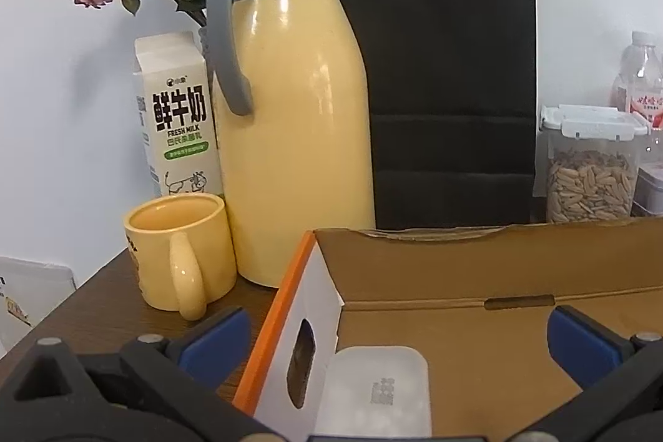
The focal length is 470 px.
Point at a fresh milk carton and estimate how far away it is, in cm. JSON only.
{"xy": [172, 83], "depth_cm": 43.6}
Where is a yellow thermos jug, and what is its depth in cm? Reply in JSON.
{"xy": [290, 94], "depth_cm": 35.0}
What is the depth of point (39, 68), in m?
0.62
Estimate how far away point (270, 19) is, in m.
0.34
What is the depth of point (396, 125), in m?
0.50
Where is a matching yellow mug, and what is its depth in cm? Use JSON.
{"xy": [179, 235], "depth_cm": 33.5}
